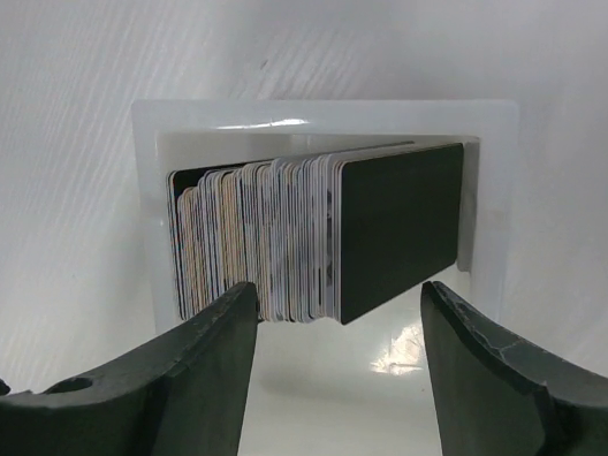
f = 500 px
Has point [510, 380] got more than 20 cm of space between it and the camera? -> no
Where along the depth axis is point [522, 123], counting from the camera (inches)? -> 8.1 in
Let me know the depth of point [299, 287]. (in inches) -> 6.5 in
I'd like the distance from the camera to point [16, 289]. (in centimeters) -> 29.5 cm
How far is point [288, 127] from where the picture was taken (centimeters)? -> 21.8 cm
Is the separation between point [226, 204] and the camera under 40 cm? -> yes
